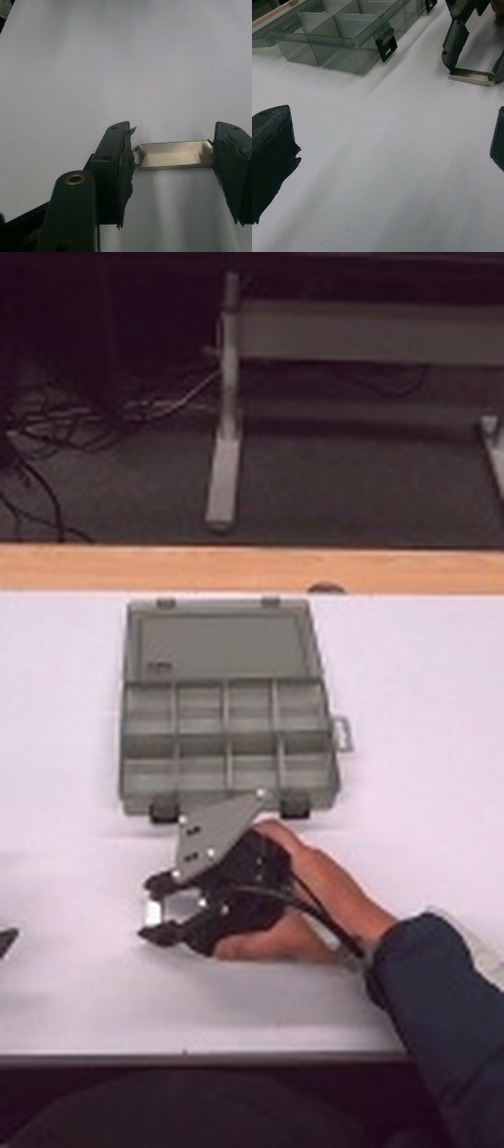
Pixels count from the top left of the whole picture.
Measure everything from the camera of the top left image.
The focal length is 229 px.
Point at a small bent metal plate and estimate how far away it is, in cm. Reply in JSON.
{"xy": [172, 154], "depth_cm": 10.9}
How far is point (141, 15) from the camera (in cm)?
16.9
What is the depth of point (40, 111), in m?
0.13
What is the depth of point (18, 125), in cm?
12.1
